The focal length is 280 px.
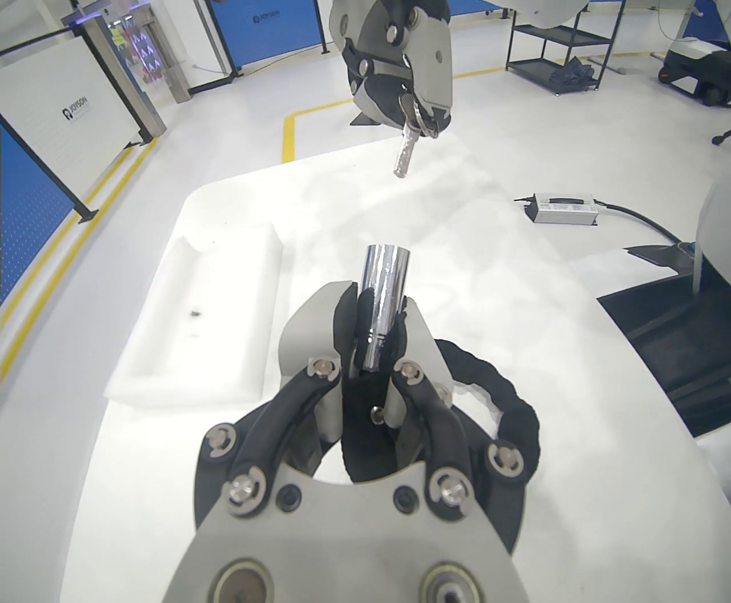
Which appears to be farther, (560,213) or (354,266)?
(560,213)

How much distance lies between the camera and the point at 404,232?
0.416m

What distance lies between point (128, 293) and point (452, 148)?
1727mm

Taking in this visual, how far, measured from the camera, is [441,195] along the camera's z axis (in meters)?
0.451

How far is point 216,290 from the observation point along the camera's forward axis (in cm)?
38.9

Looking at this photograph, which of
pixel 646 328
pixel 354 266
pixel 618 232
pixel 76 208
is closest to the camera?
pixel 354 266

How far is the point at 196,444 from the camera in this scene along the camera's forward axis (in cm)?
28.0

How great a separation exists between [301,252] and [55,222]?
2657 mm

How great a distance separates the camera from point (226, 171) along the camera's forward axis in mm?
2109

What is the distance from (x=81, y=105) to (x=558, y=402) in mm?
3757

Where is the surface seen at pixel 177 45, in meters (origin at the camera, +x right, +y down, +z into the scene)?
(-2.418, -3.648, 3.496)

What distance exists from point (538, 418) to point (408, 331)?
0.221 metres

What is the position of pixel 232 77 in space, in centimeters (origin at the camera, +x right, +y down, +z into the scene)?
(-176.3, -344.2, 390.4)

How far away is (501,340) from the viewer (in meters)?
0.290

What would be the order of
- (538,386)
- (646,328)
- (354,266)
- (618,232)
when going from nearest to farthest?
(538,386) → (354,266) → (646,328) → (618,232)

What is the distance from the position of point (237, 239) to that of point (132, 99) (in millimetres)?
3818

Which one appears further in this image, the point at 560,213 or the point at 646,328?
the point at 560,213

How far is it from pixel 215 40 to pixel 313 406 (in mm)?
5539

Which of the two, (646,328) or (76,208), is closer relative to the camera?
(646,328)

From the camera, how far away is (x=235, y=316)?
35.7 cm

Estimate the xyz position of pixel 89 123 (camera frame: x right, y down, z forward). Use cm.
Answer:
(-238.7, -168.0, 227.2)

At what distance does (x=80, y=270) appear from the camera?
5.589 ft

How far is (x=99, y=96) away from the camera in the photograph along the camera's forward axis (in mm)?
2382
